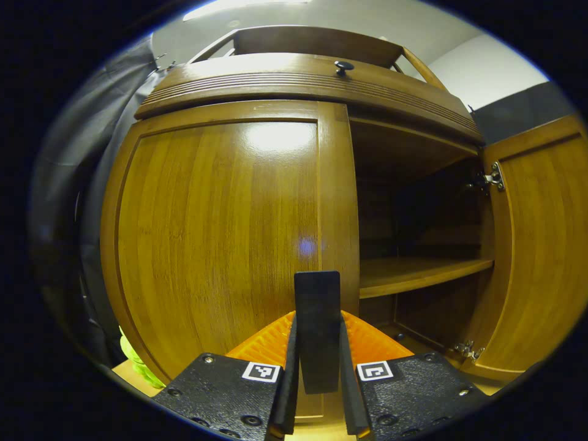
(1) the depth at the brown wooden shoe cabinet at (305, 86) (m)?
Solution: Around 0.168 meters.
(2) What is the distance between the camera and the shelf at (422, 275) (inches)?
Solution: The shelf at (422, 275) sits about 6.6 inches away.
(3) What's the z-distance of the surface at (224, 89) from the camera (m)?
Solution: Maybe 0.161 meters.
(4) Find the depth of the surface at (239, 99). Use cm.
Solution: Roughly 16.7 centimeters from the viewpoint.
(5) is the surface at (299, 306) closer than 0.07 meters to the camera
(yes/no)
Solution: no
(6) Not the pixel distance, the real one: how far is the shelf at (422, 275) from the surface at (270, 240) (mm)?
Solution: Looks like 161 millimeters.
